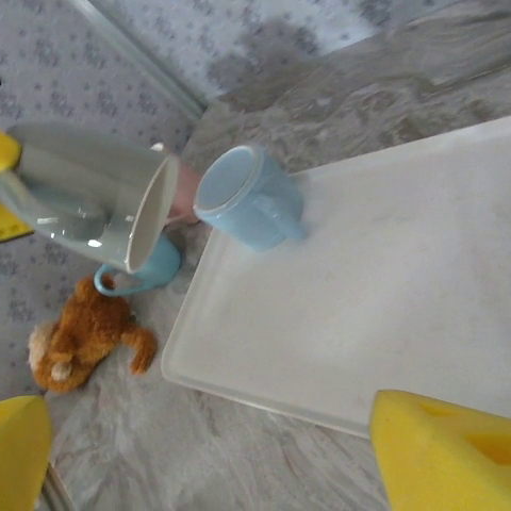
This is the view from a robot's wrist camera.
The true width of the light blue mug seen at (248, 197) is 0.121 metres.
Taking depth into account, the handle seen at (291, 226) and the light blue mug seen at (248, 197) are 0.052 metres apart.
